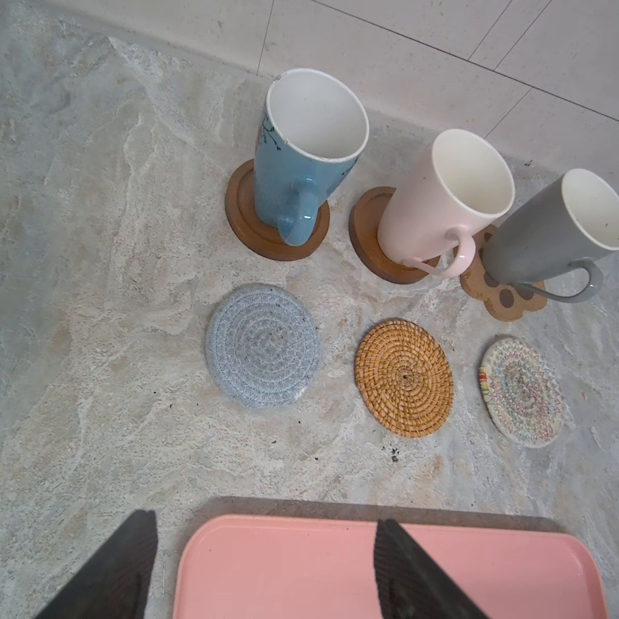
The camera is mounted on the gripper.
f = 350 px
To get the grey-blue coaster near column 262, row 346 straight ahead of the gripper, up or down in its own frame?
down
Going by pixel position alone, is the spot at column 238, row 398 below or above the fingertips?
above
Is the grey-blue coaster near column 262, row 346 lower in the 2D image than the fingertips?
no
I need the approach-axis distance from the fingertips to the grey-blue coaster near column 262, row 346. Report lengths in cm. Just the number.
20.8
